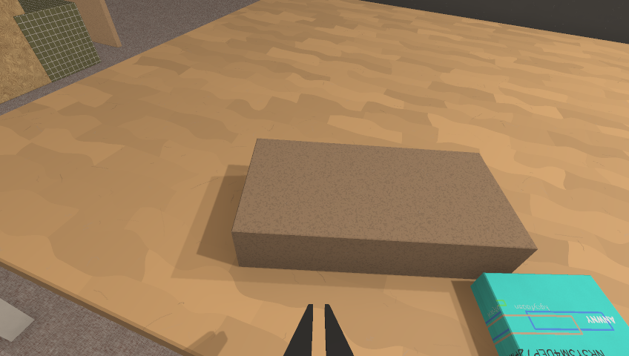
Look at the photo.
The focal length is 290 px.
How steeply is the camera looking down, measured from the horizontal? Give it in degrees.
44
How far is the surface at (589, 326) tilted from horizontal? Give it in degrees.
0
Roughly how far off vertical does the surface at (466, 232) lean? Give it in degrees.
90
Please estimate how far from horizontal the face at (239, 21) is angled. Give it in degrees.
0
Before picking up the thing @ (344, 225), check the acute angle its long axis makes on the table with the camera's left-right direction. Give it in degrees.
1
